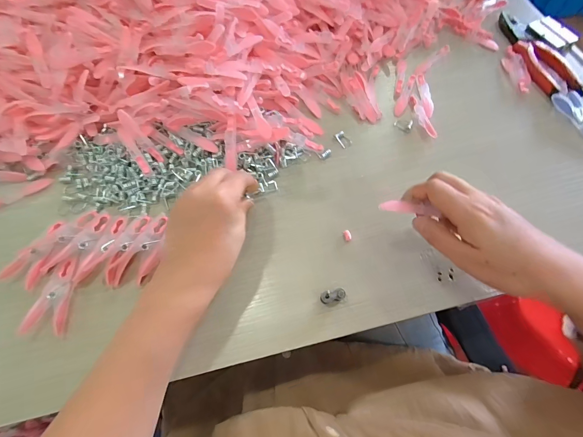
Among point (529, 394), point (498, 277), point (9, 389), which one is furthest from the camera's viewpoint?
point (9, 389)

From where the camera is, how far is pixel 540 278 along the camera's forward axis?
20.6 cm

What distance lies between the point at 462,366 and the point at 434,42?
463 millimetres

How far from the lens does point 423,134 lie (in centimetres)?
38.8

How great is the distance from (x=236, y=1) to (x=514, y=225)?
0.430 metres

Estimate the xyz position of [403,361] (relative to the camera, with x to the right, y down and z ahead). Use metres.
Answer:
(0.131, 0.166, 0.346)

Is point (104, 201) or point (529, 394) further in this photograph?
point (104, 201)

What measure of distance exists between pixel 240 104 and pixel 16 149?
27.1cm

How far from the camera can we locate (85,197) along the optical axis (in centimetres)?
37.7

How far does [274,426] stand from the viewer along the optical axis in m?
0.254

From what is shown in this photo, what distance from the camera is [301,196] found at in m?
0.357

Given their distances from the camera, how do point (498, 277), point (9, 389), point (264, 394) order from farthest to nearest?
1. point (9, 389)
2. point (264, 394)
3. point (498, 277)

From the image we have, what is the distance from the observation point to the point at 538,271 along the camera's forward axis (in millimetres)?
206

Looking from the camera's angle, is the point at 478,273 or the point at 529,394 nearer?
the point at 478,273

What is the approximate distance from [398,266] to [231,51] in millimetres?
334

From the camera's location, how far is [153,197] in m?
0.369

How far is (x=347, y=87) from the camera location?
41.6cm

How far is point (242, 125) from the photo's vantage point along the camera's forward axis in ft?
1.215

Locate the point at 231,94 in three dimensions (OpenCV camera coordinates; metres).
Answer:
(-0.073, -0.155, 0.378)

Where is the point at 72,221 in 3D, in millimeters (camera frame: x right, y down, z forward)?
(-243, 2, 356)

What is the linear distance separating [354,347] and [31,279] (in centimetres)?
35.9

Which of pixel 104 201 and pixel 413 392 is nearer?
pixel 413 392

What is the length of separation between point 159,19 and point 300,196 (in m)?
0.304
